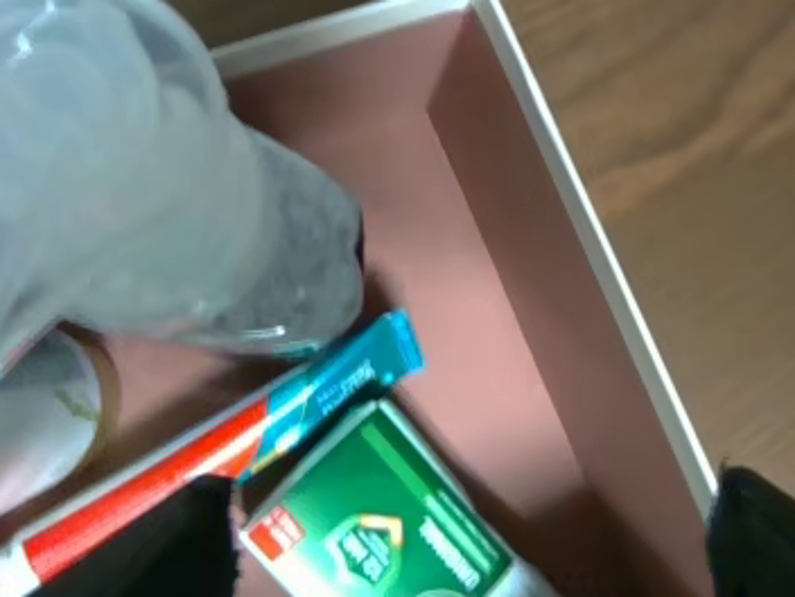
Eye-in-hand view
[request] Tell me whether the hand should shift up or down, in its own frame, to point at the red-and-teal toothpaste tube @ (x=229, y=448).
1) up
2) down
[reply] 2) down
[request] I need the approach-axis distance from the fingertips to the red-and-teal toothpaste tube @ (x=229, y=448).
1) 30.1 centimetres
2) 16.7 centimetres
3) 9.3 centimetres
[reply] 3) 9.3 centimetres
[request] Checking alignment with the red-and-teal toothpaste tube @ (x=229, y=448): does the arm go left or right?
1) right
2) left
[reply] 2) left
